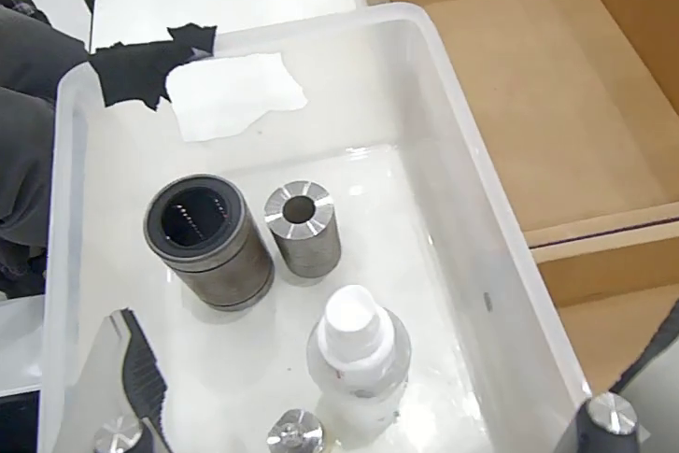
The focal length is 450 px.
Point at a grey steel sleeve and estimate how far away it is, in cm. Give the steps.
Position in the image: (305, 226)
Opposite edges: (284, 184), (328, 272)
Span in the image = sqrt((328 - 284)^2 + (272 - 184)^2) = 98 px
Real span ≈ 5.8 cm
Distance = focal length * real span / span in the image = 450 * 5.8 / 98 = 26.6 cm
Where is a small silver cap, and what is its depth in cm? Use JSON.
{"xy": [294, 442], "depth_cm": 20.2}
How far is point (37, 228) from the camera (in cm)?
51.4
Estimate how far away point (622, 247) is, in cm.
21.4
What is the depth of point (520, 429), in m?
0.212
